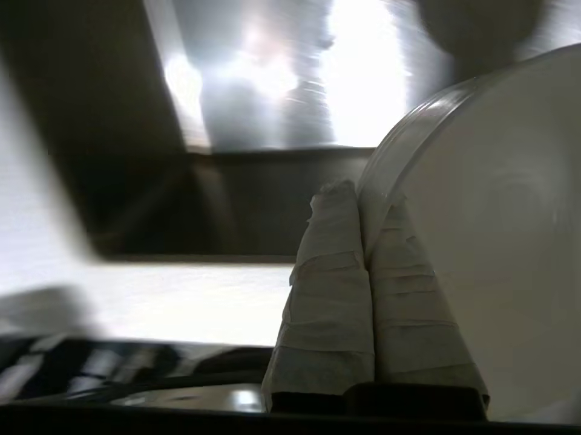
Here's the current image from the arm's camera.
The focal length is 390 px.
camera range to the spot at (x=22, y=204) ... 35cm
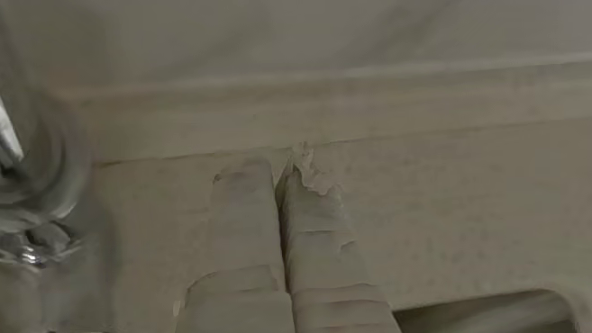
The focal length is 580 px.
camera range to the spot at (x=591, y=279) ... 31cm
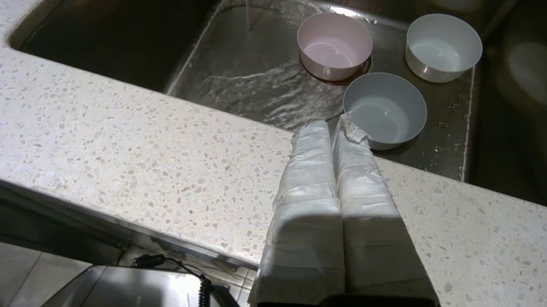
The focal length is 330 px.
camera range to the spot at (x=404, y=89) ... 48cm
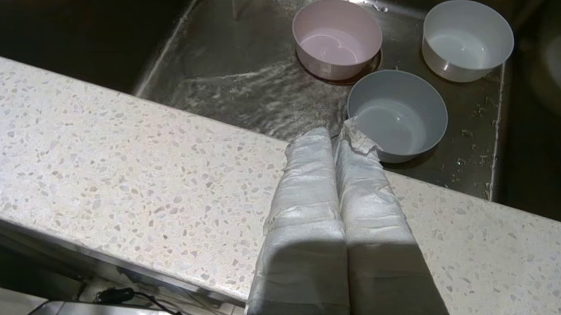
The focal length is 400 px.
camera range to the spot at (x=257, y=155) ... 24cm
